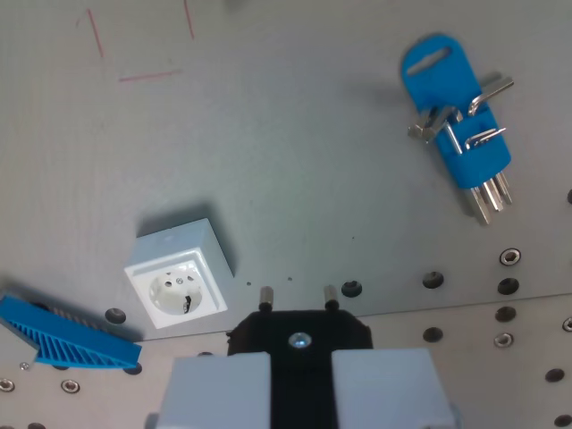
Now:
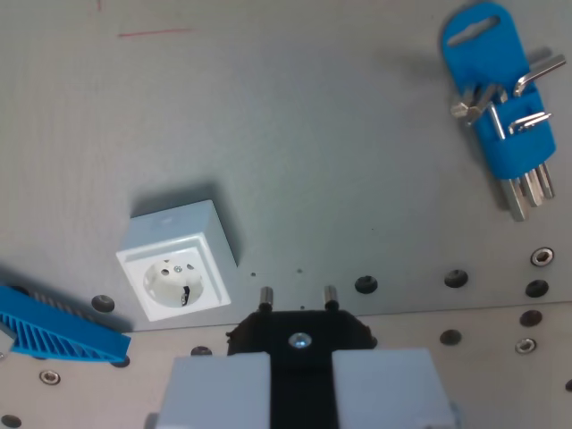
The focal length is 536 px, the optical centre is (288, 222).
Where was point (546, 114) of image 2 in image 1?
[498, 130]
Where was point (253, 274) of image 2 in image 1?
[248, 283]
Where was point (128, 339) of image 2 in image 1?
[139, 347]
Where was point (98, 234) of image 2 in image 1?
[109, 253]
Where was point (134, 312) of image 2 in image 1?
[143, 322]
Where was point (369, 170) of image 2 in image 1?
[346, 185]
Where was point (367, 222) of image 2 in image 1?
[348, 232]
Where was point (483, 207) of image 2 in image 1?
[452, 214]
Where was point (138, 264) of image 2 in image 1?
[144, 277]
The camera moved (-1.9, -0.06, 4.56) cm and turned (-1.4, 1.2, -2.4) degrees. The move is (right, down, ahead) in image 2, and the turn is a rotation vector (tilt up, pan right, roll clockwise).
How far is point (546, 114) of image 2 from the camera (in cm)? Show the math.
Same point in image 1: (498, 130)
Lens distortion: small
Corrected for the turn = (498, 130) rotated by (1.4, -1.2, 2.4) degrees = (490, 126)
Shift in x = 490 - 546 = -56 px
Pixels from centre = 490 - 288 = 202 px
Depth = (focal length * move right - pixels from centre * move ahead) / shift = (536 * (-1.9) - 202 * 4.56) / (-56) = (-1018.4 - 921.12) / (-56) = -1939.52 / (-56) = 34.6 cm
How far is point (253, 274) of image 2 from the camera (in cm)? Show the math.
Same point in image 1: (248, 283)
Lens distortion: small
Corrected for the turn = (248, 283) rotated by (1.4, -1.2, 2.4) degrees = (235, 268)
Shift in x = 235 - 253 = -18 px
Pixels from centre = 235 - 288 = -53 px
Depth = (focal length * move right - pixels from centre * move ahead) / shift = (536 * (-1.9) - (-53) * 4.56) / (-18) = (-1018.4 - (-241.68)) / (-18) = -776.72 / (-18) = 43.2 cm
